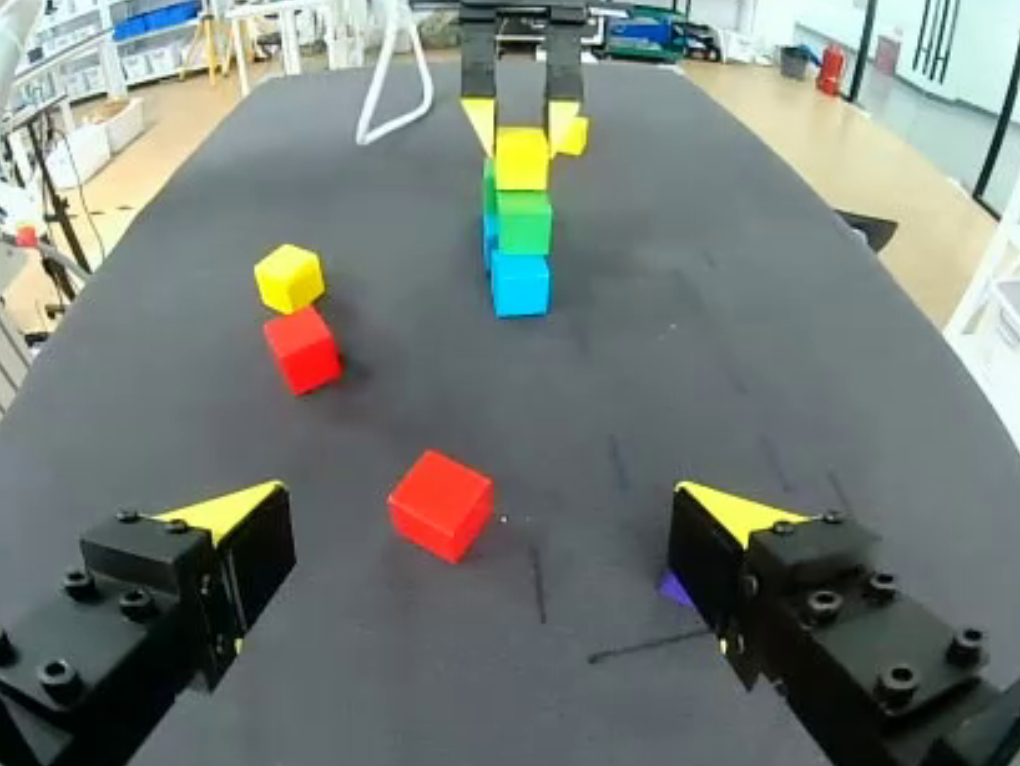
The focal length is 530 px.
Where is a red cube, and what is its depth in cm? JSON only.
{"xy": [303, 348], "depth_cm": 25.1}
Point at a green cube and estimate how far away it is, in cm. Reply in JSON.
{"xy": [524, 213], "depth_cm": 29.4}
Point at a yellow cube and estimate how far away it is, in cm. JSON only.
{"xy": [293, 273], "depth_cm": 29.9}
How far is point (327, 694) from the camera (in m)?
0.151
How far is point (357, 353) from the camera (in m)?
0.291
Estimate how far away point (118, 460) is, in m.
0.223
